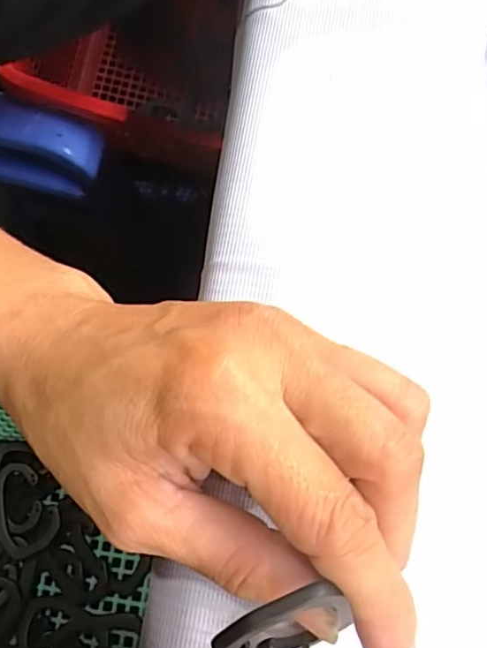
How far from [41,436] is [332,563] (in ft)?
0.259

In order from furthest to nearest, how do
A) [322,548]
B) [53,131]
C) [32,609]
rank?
[53,131], [32,609], [322,548]

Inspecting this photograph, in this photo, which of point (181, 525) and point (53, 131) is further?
point (53, 131)

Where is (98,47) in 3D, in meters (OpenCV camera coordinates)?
(-0.124, -0.233, 0.512)

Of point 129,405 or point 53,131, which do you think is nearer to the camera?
point 129,405

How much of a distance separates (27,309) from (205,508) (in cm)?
7.7

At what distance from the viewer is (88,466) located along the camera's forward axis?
136 millimetres

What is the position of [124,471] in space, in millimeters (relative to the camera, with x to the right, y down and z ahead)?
(-28, 36, 134)

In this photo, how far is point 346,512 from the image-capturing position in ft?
0.382

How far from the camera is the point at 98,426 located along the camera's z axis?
13.2 centimetres

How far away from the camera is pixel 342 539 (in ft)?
0.374

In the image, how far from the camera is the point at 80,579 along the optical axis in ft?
1.003

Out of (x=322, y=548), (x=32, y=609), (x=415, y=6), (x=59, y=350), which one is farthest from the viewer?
(x=32, y=609)

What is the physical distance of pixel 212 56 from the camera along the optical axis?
563 mm

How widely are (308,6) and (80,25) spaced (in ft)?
0.480

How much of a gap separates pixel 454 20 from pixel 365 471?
0.193m

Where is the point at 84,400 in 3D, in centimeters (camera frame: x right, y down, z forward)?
(-3.8, 1.9, 13.3)

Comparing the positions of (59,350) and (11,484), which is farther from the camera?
(11,484)

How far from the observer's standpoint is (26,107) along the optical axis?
0.438 m

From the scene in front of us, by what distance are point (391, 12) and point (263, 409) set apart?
0.620 ft

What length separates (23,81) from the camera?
398 mm

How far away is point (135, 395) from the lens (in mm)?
126

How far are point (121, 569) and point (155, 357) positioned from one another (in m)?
0.222
